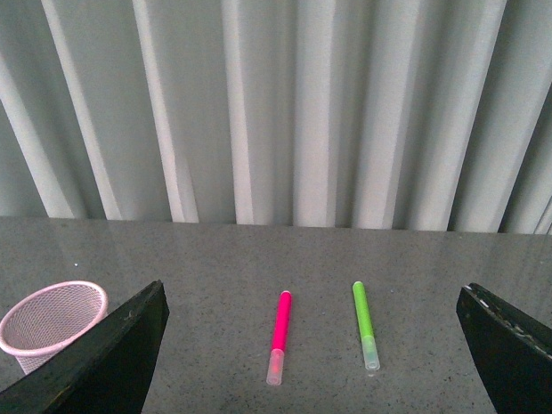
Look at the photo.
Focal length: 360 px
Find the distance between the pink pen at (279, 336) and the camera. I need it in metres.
Looks like 0.411 metres.
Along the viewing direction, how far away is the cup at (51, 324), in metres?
0.355 metres from the camera.
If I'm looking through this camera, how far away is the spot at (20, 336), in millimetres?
Looks like 332 millimetres.
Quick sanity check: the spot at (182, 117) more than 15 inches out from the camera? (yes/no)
Yes
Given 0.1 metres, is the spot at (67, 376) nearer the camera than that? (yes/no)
Yes
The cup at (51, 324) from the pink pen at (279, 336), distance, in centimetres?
approx 24.0 centimetres
